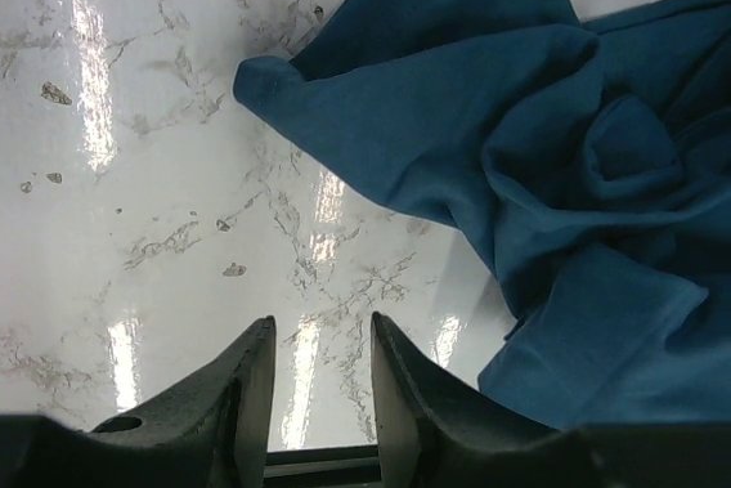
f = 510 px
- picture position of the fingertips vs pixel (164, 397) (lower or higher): higher
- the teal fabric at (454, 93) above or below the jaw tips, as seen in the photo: above
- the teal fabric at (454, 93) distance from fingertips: 4.4 inches
